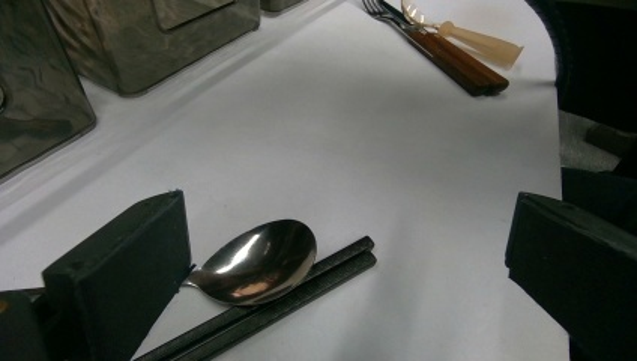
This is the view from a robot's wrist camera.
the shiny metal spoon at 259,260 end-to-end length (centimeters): 5
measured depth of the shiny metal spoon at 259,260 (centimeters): 14
